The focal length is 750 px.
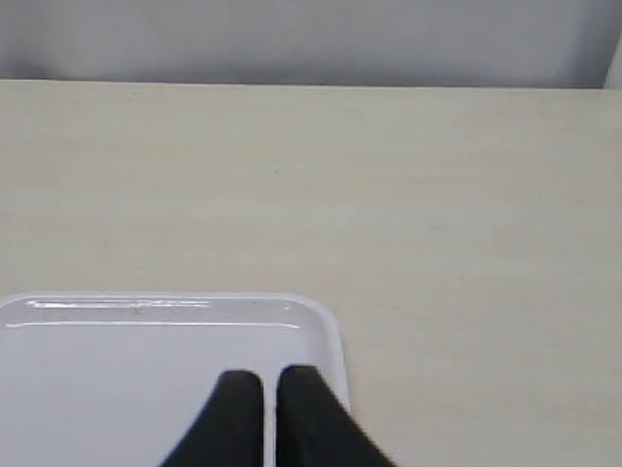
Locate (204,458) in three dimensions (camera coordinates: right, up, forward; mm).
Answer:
(-12, -26, 85)

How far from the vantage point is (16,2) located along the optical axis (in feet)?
2.142

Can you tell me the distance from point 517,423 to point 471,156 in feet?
0.909

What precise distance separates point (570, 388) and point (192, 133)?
0.357 metres

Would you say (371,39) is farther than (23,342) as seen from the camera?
Yes

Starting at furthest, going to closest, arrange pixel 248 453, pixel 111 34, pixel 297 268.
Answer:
1. pixel 111 34
2. pixel 297 268
3. pixel 248 453

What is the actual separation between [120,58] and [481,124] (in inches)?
12.85

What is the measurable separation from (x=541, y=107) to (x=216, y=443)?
0.652 m

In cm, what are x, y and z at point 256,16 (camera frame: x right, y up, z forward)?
(-4.8, 19.2, 67.0)

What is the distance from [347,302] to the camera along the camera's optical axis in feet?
1.475

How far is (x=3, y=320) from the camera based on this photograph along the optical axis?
1.347ft

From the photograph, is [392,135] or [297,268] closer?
[297,268]

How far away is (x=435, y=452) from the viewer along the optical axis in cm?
36.1

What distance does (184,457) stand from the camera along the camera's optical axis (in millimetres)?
86

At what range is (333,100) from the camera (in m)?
0.689

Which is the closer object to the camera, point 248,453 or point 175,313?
point 248,453

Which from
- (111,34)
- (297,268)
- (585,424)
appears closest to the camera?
(585,424)

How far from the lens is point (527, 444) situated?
1.213 ft

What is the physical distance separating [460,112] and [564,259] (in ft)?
0.718

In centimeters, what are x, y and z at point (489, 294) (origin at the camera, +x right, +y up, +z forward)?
(10.6, -3.7, 46.5)

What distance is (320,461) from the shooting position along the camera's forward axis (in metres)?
0.085

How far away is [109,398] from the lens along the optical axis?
37.6cm
